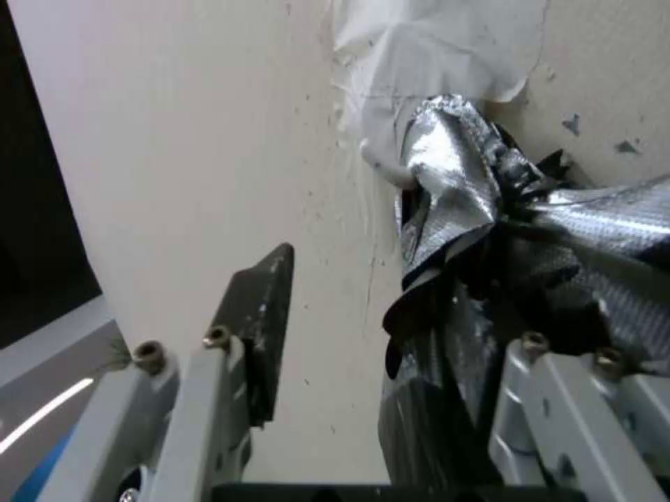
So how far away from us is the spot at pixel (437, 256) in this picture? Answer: About 4.4 in
